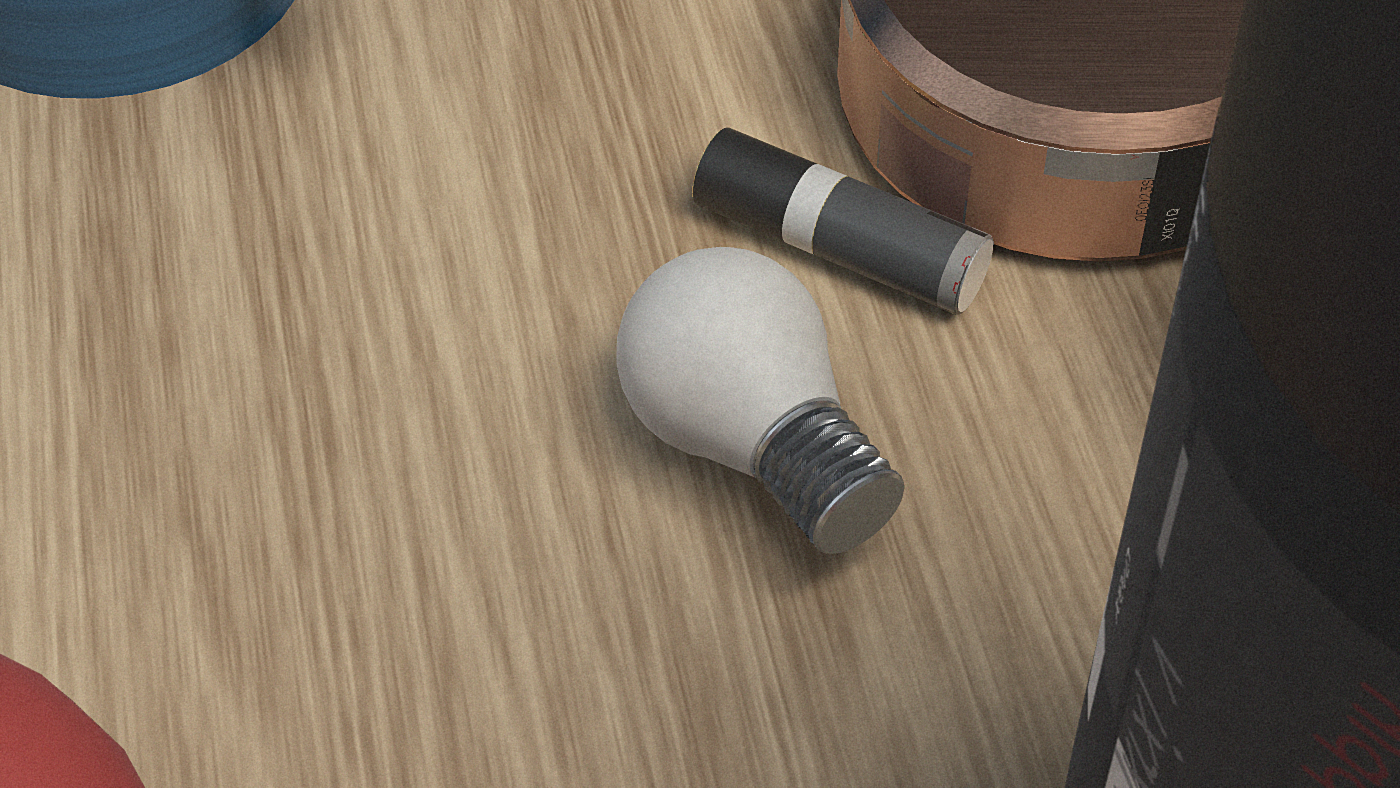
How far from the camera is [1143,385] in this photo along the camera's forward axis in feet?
1.291

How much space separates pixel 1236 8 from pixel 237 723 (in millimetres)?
196

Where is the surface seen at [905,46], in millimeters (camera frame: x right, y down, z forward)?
(33, -56, 394)

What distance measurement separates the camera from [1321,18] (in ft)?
0.572

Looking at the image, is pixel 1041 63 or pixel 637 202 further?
pixel 637 202

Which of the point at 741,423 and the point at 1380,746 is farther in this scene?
the point at 741,423

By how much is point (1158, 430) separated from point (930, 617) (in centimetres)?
13.7

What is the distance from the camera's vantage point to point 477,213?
418mm

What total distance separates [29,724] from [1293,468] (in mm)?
157

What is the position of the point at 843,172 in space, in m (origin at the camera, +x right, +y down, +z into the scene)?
(0.025, -0.039, 0.423)

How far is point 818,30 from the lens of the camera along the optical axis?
44.4 cm

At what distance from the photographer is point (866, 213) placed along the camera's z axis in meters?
0.398

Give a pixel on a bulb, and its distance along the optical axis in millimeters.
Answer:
[753,389], 361 millimeters

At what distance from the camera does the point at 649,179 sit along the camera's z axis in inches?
16.62

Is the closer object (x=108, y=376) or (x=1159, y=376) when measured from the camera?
(x=1159, y=376)

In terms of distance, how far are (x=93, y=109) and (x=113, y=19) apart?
2.0 centimetres

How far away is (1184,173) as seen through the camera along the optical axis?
390mm

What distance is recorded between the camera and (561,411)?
1.284ft
